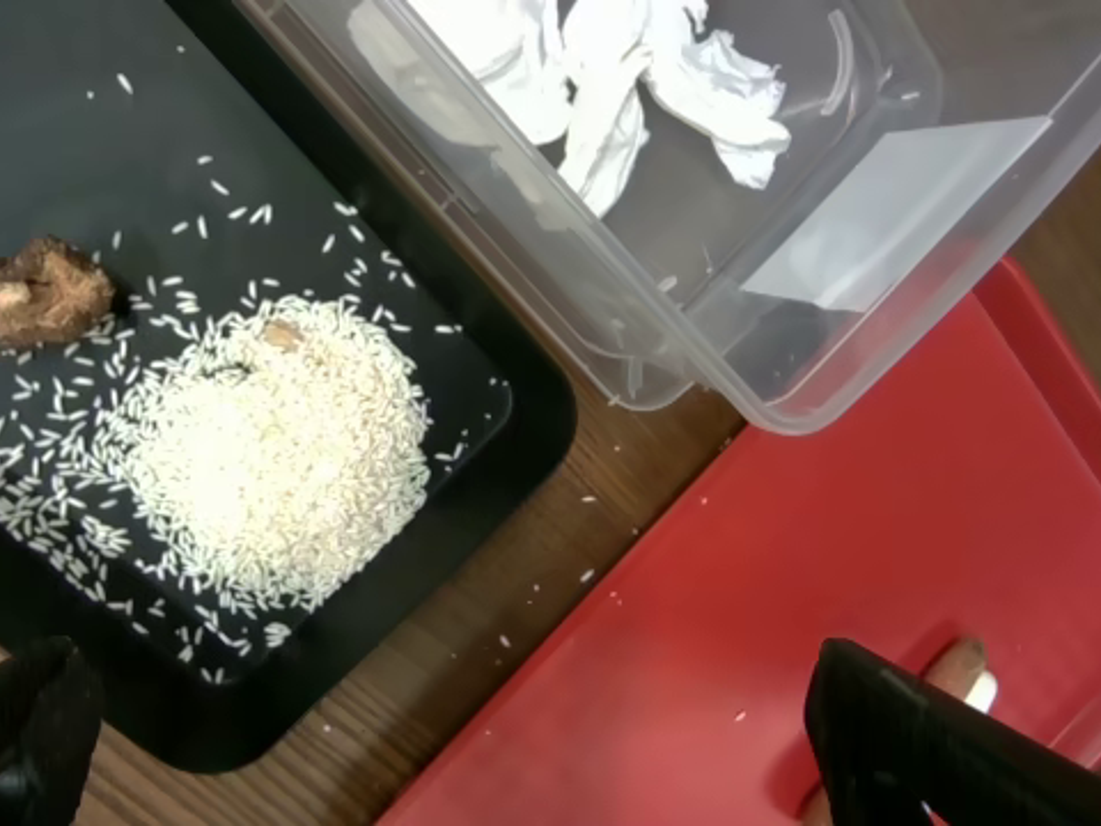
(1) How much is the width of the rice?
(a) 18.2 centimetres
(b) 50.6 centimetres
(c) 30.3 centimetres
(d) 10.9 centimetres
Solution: d
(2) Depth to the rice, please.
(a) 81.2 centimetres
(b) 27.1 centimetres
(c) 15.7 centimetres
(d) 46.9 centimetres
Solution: b
